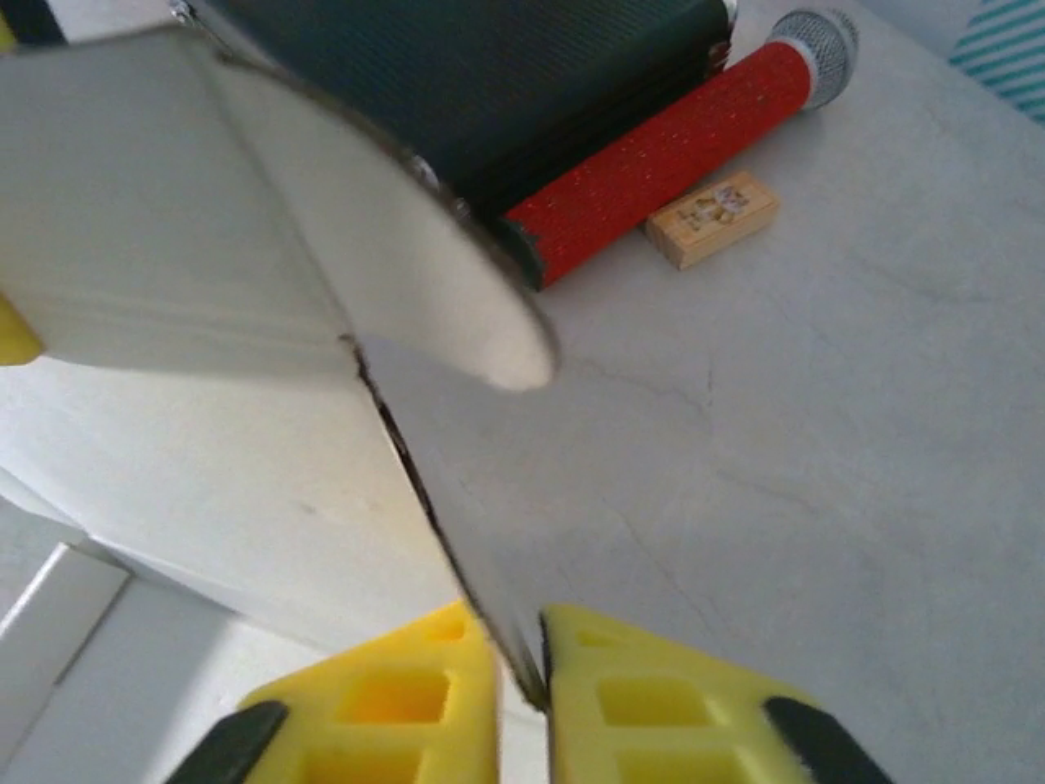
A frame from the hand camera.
Width of the red cylinder at (604, 196) please.
About 3.7 centimetres
Hey, how wide's the small tan block at (715, 216)?
About 3.1 centimetres
The small tan block at (715, 216) — real length?
About 6.4 centimetres
